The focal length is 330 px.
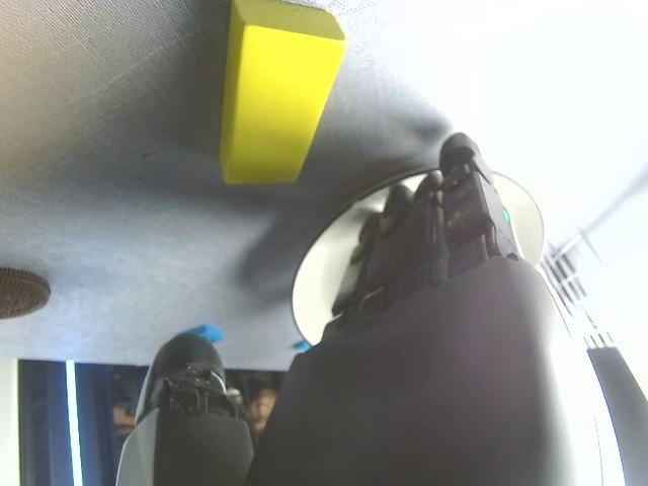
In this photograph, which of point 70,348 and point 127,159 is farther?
point 70,348

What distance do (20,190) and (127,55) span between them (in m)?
0.071

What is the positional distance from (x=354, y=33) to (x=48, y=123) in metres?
0.106

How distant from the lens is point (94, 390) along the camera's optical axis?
509 mm

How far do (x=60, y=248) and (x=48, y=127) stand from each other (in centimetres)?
6.7

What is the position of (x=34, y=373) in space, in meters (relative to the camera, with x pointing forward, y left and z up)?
(0.436, 0.418, -0.153)

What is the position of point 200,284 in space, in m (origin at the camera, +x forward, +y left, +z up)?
(0.219, 0.096, -0.017)

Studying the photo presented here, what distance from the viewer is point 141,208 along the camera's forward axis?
14.7 centimetres

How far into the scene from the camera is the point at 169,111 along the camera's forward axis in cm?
11.7

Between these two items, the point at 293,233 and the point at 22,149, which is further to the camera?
the point at 293,233

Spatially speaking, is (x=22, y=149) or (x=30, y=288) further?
(x=30, y=288)

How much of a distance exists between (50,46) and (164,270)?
0.124 meters

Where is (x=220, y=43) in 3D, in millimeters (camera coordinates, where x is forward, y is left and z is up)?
(104, 40, 68)

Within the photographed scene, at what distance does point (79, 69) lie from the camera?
9.7 centimetres

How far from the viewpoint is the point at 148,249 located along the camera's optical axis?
17.0 cm

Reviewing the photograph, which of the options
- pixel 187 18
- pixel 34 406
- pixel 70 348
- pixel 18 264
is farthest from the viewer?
pixel 34 406

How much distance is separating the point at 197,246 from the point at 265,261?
1.90 inches

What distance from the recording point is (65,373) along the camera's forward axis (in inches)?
18.60

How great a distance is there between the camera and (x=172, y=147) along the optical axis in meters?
0.129

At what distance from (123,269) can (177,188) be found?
68mm

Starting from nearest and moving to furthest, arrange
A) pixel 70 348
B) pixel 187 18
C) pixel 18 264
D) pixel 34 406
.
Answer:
pixel 187 18, pixel 18 264, pixel 70 348, pixel 34 406

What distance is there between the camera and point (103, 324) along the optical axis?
22.8 cm

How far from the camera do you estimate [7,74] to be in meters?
0.091
